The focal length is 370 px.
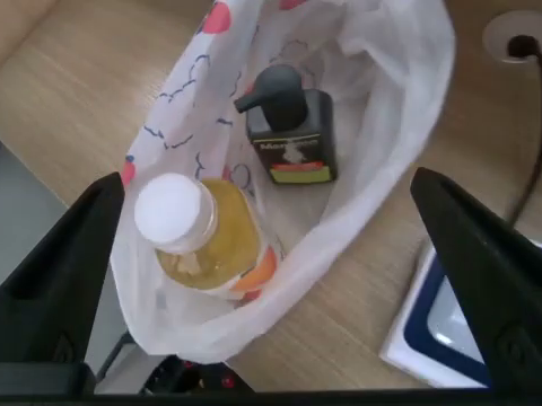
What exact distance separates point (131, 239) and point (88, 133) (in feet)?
0.603

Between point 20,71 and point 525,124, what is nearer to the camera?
point 525,124

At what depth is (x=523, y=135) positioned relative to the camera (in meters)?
0.307

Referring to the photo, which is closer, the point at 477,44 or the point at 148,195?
the point at 148,195

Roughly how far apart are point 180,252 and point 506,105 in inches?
11.42

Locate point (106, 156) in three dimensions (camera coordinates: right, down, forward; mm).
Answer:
(-172, -49, 373)

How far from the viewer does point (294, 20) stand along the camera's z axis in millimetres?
340

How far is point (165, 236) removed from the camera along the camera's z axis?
0.185 m

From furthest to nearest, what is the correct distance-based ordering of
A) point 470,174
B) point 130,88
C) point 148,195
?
point 130,88
point 470,174
point 148,195

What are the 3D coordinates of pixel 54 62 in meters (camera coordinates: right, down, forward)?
(-0.279, -0.182, 0.451)

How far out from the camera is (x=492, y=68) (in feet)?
1.096

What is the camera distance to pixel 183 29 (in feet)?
1.385

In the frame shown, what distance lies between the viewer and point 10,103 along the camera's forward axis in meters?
0.440

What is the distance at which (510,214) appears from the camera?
0.286 metres

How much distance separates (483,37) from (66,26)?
493 mm

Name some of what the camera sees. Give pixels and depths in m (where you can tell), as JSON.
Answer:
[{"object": "white printed shopping bag", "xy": [373, 203]}, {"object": "white-and-blue barcode scanner", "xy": [464, 327]}, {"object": "white cap", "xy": [199, 231], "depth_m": 0.194}, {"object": "dark pump bottle", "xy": [286, 133]}]

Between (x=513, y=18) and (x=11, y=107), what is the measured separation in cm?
55.1

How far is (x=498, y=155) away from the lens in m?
0.304
